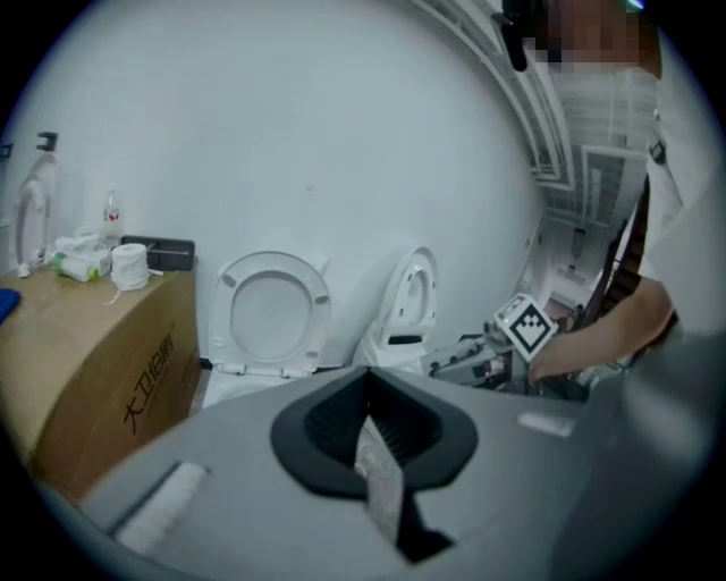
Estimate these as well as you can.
I want to know how far the spot at <337, 169> is from the camera. Reply in plain English. -> It's 26.1 inches away.
So which is further, the spot at <360, 317> or the spot at <496, 299>? Reply in plain English. -> I'd go with the spot at <496, 299>.
Is the spot at <397, 194> less than 60 inches away from where the picture was taken? -> yes
Which is closest to the camera between the spot at <225, 323> and the spot at <470, 171>? Reply in plain English. -> The spot at <225, 323>.
How far from the spot at <312, 364> is the spot at <397, 194>? Reply in plain English. -> About 34.8 inches apart.
